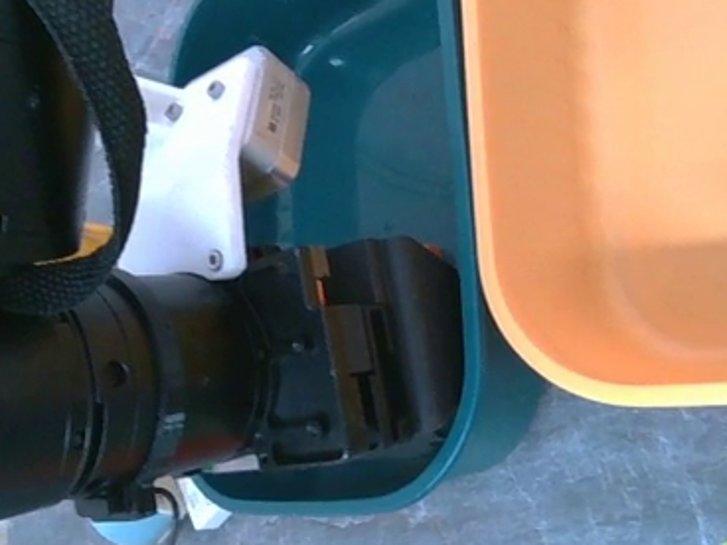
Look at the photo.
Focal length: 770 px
| more distant of point <504, 364> / point <103, 356> | point <504, 364> |
| point <409, 208> to point <615, 356> straight line | 131 millimetres |
| Euclidean distance point <340, 502> to point <504, 364> | 75 millimetres |
| camera-to-point <451, 287> distance | 250 millimetres |
| point <340, 502> camera range | 263 millimetres |
